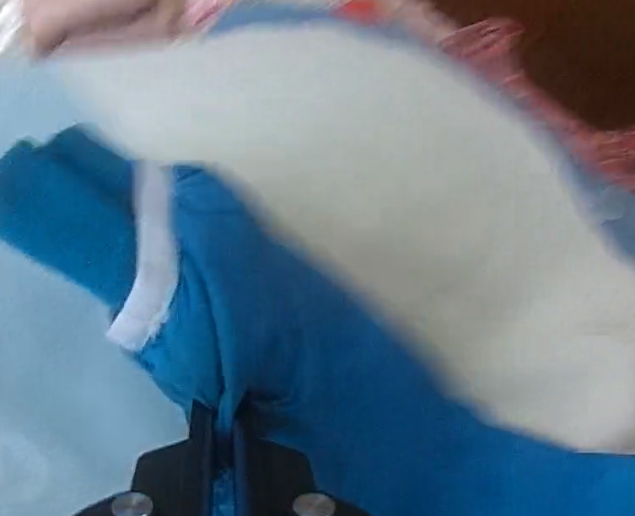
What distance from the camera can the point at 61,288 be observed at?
178 mm

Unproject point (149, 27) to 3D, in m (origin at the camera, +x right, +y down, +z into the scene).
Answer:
(-0.262, -0.388, 0.768)

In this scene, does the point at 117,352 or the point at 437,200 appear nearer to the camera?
the point at 117,352

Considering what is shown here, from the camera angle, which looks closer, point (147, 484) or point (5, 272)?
point (147, 484)

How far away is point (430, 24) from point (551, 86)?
93.9cm

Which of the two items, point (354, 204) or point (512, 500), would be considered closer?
point (512, 500)

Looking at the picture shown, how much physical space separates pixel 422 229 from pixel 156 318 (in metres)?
0.195

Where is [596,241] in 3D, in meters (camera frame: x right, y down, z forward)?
(0.223, -0.015, 0.368)

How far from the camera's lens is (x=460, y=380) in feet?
0.797

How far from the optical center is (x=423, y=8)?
117.5 centimetres

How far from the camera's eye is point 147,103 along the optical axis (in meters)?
0.254

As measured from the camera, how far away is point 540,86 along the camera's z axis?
1831 millimetres

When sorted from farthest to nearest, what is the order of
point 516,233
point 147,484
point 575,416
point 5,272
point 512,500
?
1. point 516,233
2. point 575,416
3. point 512,500
4. point 5,272
5. point 147,484

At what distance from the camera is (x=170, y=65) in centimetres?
27.7

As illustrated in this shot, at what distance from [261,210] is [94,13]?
703mm

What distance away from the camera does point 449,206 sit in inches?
12.05

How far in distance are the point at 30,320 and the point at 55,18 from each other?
73.8 cm

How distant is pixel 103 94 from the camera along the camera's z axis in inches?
9.65

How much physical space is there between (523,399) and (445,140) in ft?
0.581

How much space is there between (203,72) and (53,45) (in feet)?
1.922

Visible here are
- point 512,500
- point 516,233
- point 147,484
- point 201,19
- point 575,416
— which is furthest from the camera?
point 201,19

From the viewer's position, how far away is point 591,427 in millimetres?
267

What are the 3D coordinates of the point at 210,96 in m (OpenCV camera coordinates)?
(-0.057, -0.090, 0.275)
